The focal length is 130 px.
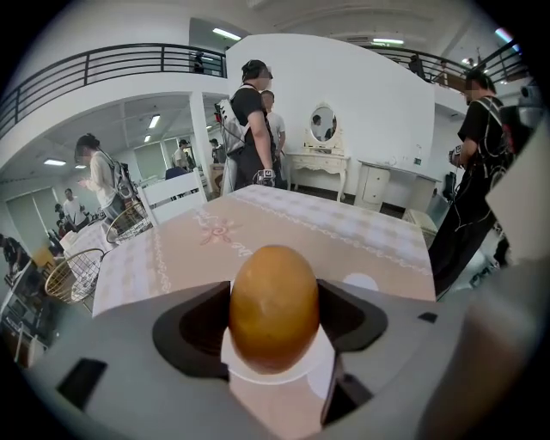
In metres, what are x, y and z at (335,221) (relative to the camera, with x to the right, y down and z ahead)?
(0.161, 0.005, 0.324)

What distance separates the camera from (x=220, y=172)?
2464 mm

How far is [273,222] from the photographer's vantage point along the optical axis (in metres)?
0.343

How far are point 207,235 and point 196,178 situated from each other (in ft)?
1.894

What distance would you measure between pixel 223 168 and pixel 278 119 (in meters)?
1.446

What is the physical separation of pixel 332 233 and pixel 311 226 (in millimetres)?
53

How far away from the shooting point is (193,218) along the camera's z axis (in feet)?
1.282

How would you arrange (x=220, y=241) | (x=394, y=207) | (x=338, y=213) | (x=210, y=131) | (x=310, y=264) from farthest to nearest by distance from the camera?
1. (x=210, y=131)
2. (x=394, y=207)
3. (x=338, y=213)
4. (x=220, y=241)
5. (x=310, y=264)

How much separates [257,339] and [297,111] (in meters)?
2.805

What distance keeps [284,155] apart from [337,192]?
3.991ft

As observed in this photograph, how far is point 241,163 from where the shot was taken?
917 millimetres

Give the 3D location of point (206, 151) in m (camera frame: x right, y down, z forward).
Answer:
(-1.541, -1.545, 2.558)

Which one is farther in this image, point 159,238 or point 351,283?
point 159,238

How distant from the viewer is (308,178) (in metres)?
2.508

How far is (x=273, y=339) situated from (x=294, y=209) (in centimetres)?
35.7

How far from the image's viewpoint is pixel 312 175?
96.12 inches

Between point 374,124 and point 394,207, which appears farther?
point 394,207

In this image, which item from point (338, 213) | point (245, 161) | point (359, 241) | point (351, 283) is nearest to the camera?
point (351, 283)

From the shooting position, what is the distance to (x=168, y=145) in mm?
4962

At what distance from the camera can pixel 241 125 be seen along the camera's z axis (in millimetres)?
769

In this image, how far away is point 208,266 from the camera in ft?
0.733

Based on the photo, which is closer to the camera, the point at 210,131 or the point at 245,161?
the point at 245,161

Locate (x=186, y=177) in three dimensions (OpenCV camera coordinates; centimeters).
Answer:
(-52.5, -25.0, 66.4)
